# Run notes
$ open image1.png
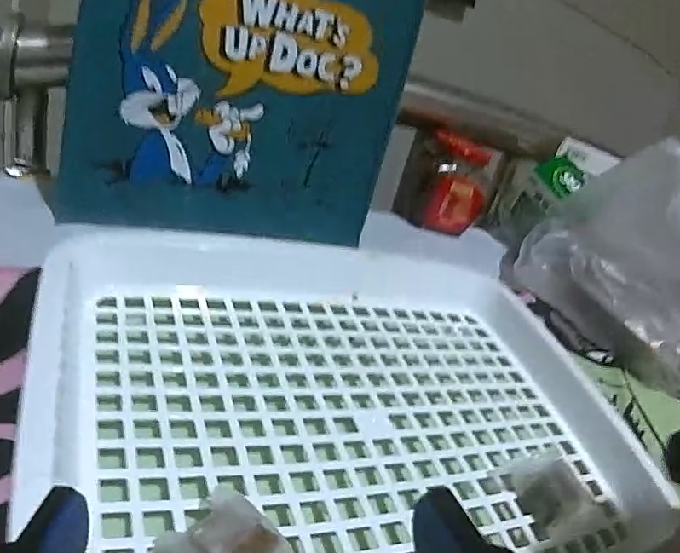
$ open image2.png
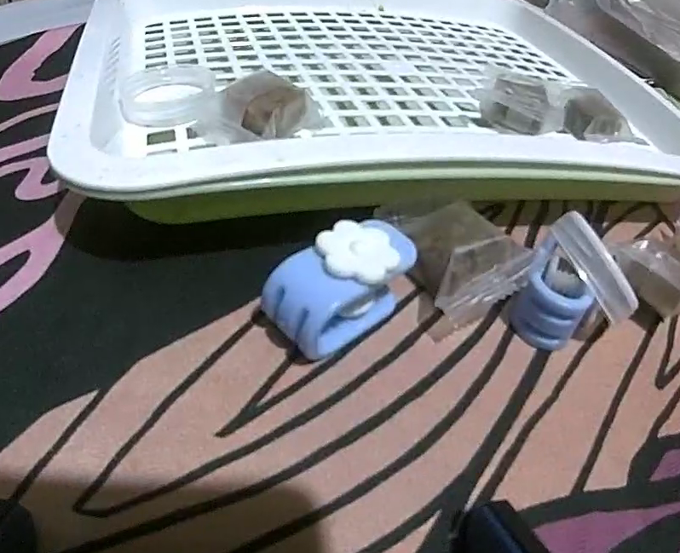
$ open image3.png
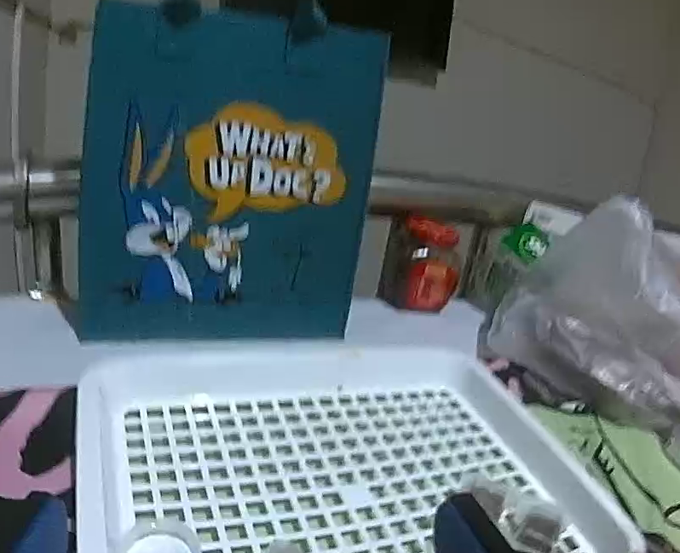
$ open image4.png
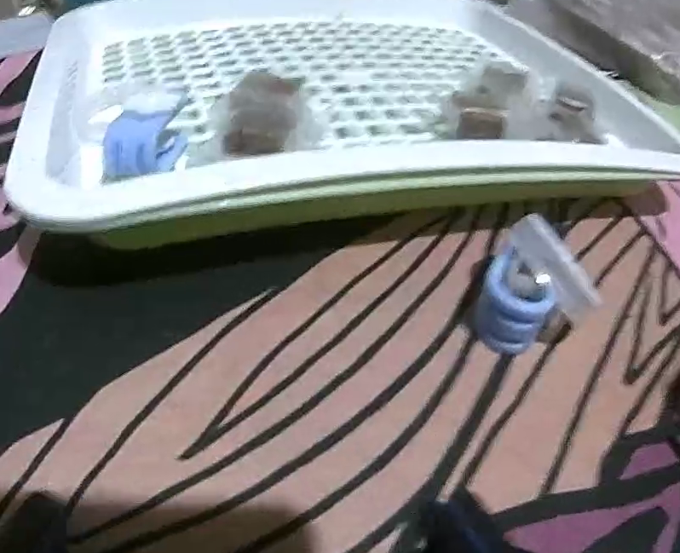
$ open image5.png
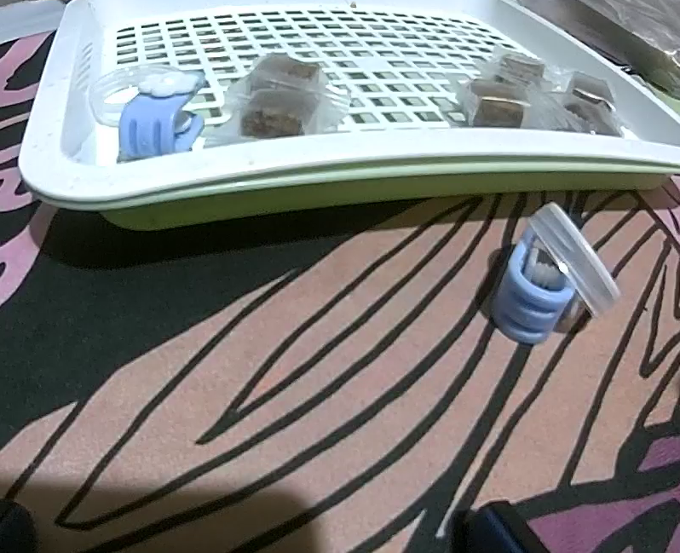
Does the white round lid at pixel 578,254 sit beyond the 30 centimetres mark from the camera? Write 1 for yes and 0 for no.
0
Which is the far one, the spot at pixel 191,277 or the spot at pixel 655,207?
the spot at pixel 655,207
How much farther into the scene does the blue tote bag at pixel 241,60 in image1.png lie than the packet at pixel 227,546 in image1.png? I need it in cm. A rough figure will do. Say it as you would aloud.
twenty-two centimetres
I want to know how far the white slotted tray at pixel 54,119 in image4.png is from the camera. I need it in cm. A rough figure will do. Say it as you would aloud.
seventeen centimetres
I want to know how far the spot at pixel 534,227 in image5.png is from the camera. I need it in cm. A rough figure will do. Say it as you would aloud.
sixteen centimetres
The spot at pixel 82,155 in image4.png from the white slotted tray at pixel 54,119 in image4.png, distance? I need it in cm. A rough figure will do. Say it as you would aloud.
two centimetres
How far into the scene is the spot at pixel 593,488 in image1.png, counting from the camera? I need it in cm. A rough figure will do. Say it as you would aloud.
twenty-six centimetres
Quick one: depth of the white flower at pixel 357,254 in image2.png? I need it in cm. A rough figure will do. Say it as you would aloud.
fourteen centimetres
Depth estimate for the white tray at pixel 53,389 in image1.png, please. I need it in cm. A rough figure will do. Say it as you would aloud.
seventeen centimetres
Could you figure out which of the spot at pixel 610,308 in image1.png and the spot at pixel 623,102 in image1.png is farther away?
the spot at pixel 623,102 in image1.png
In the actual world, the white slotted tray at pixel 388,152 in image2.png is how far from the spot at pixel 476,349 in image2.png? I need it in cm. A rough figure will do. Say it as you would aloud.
six centimetres
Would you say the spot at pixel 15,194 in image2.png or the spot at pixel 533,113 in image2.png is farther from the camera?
the spot at pixel 533,113 in image2.png
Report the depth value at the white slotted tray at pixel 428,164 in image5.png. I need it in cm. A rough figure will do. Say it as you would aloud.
sixteen centimetres
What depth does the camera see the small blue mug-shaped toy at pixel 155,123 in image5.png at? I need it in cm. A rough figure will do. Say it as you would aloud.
sixteen centimetres
